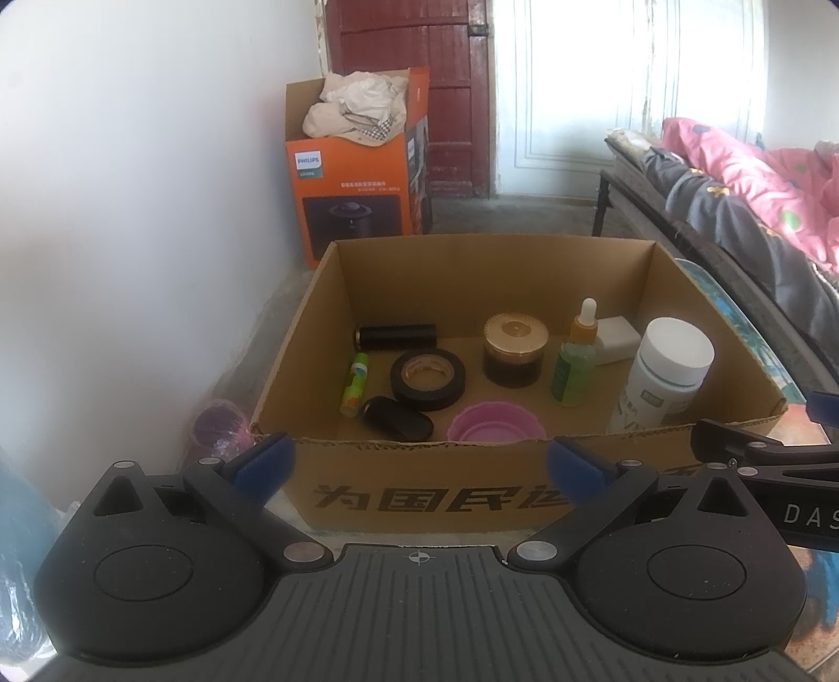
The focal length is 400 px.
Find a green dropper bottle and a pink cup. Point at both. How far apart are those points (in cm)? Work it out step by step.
Green dropper bottle: pixel (576, 362), depth ~ 28.5 cm
Pink cup: pixel (496, 424), depth ~ 29.3 cm
Gap across the image ~ 7.7 cm
Depth gap = 29.3 - 28.5 = 0.8 cm
Total distance = sqrt(gap across the image**2 + depth gap**2) = sqrt(7.7**2 + 0.8**2) = 7.7 cm
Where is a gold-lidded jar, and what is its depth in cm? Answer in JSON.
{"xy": [515, 351], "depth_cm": 31.4}
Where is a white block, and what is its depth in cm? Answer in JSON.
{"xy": [616, 340], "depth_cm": 33.9}
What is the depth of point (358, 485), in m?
0.19
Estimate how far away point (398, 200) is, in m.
1.23
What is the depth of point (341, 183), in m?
1.22
